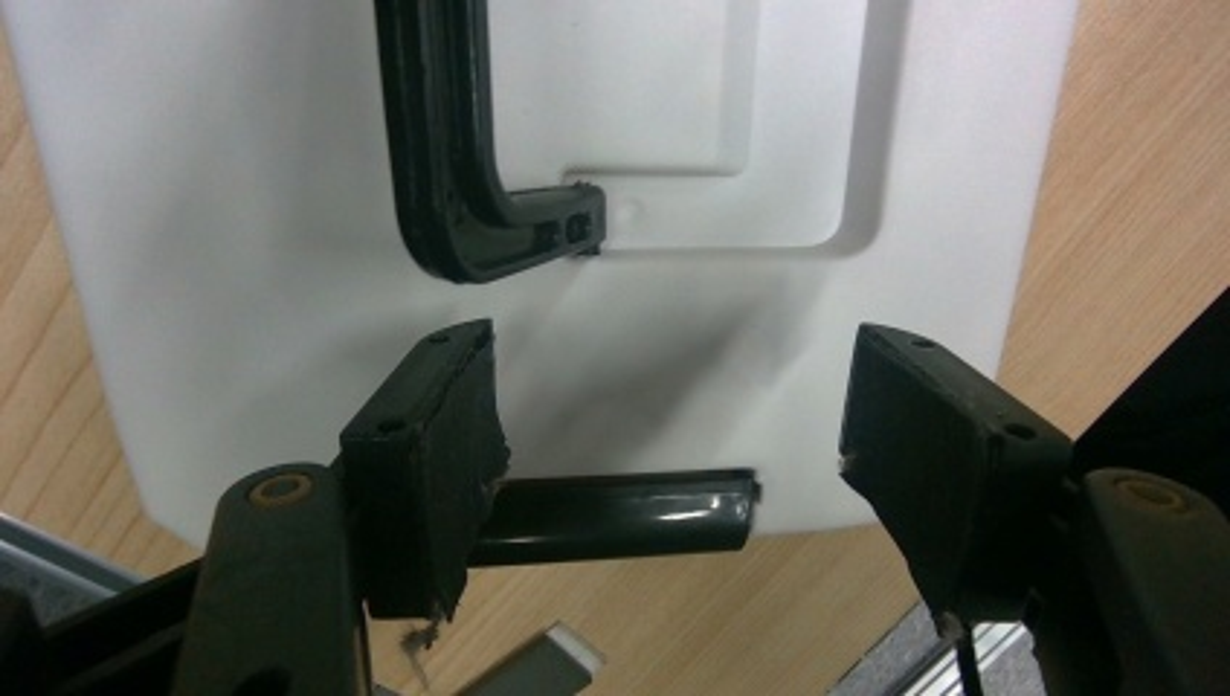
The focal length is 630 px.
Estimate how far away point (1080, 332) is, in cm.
16.2
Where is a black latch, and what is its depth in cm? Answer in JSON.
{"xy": [616, 514], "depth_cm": 12.7}
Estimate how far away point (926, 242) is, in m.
0.12
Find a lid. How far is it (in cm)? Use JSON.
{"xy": [262, 218], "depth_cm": 10.7}
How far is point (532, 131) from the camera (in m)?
0.11
